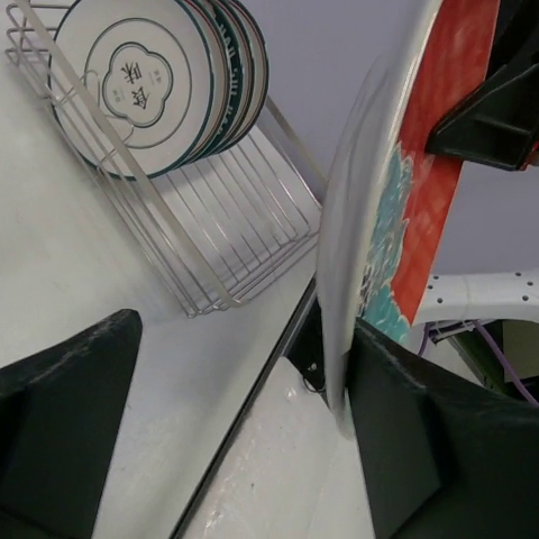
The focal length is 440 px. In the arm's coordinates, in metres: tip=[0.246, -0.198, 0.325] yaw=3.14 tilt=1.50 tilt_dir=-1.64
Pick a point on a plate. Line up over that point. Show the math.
Plate: at (140, 55)
Going straight down, the gripper lands at: (3, 460)
Offset right in the picture ≈ -0.014 m, after correcting for the viewing angle (in raw pixels, the point is right of the landing spot)
Offset up in the picture ≈ 0.377 m
Picture right, in the arm's axes = (cos(yaw), sin(yaw)) = (cos(3.14), sin(3.14)) = (-1.000, 0.002)
Picture up, in the arm's axes = (-sin(yaw), cos(yaw)) = (-0.002, -1.000)
Move = offset right * picture right + offset up * picture up = -0.014 * (-1.000, 0.002) + 0.377 * (-0.002, -1.000) = (0.013, -0.377) m
Goal = tip + move = (0.246, -0.198) + (0.013, -0.377) = (0.259, -0.575) m
Length of the move = sqrt(0.013^2 + (-0.377)^2) = 0.377 m
Lined up before moving (within 0.02 m)? 0.377 >= 0.02, so no
